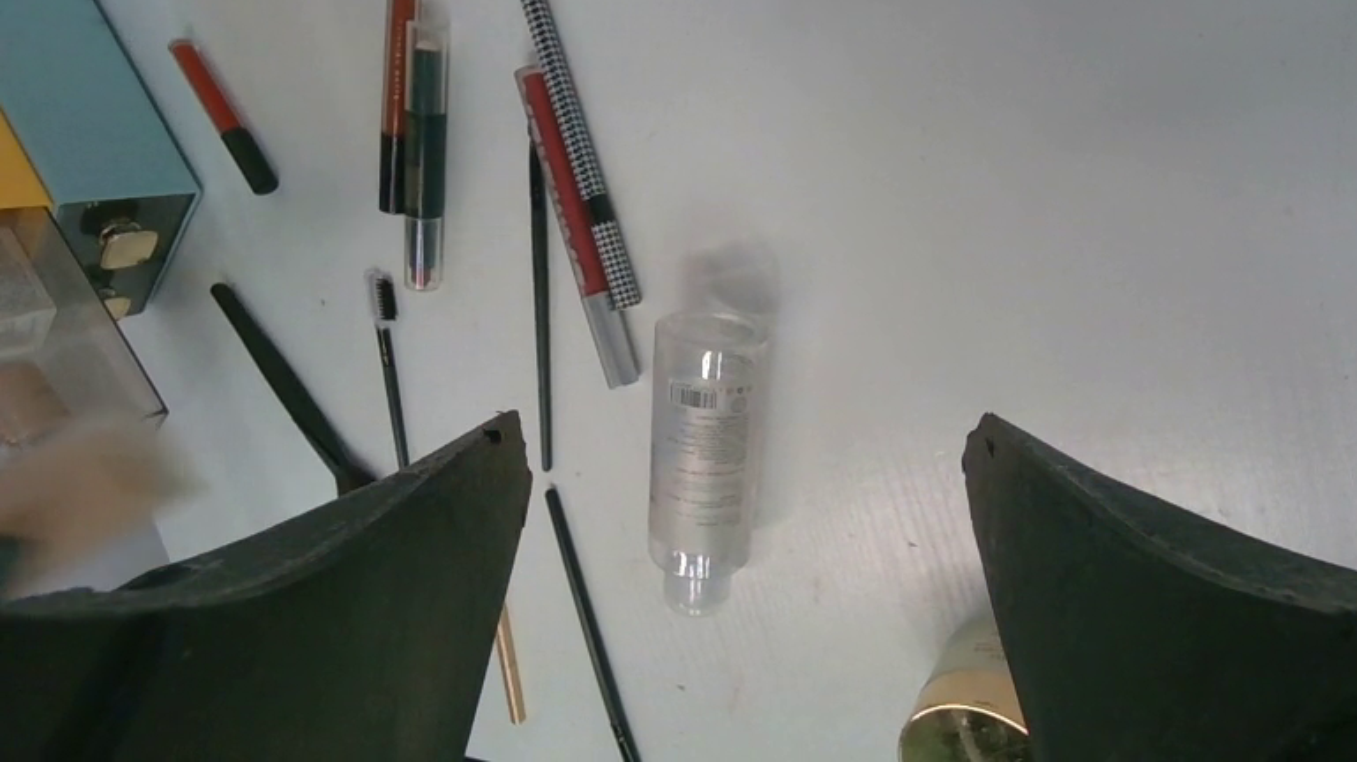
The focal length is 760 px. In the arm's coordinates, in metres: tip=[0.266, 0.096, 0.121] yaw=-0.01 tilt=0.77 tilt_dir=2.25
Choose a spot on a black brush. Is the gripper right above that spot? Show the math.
Black brush: at (382, 286)
Where the gripper would land: (937, 295)
Error right in the image ≈ -0.292 m
Error up in the image ≈ -0.037 m
Image right, in the arm's axes = (cos(yaw), sin(yaw)) = (cos(-0.01), sin(-0.01)) = (1.000, -0.010)
Image up, in the arm's axes = (-sin(yaw), cos(yaw)) = (0.010, 1.000)
Move = error right × image right + error up × image up = -0.292 × (1.000, -0.010) + (-0.037) × (0.010, 1.000) = (-0.292, -0.034) m
Target = tip + move = (0.266, 0.096) + (-0.292, -0.034) = (-0.026, 0.062) m
Length of the move = √((-0.292)² + (-0.034)²) = 0.294 m
Lined up (within 0.02 m)? 0.294 ≥ 0.02, so no
